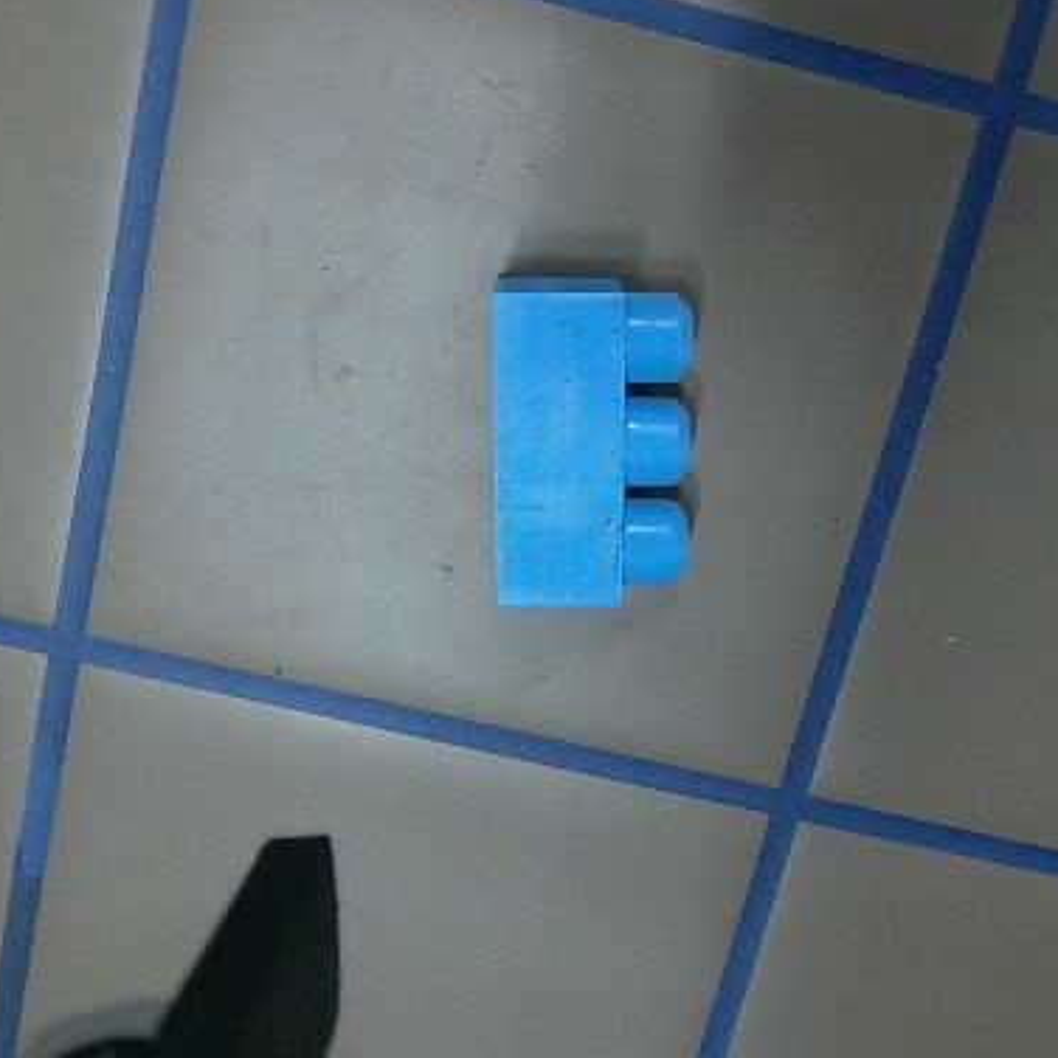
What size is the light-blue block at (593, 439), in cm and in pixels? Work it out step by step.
True size ≈ 9.6 cm
Edges: (593, 279), (593, 606)
Size in the image = 606 − 279 = 327 px
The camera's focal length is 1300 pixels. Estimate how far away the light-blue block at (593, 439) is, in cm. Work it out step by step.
Depth = focal length × true size ÷ size in the image = 1300 × 9.6 ÷ 327 = 38.2 cm
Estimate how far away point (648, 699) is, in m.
0.43
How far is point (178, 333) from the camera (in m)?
0.39
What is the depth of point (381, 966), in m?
0.45
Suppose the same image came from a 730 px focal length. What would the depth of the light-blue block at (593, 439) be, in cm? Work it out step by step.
Depth = focal length × true size ÷ size in the image = 730 × 9.6 ÷ 327 = 21.4 cm
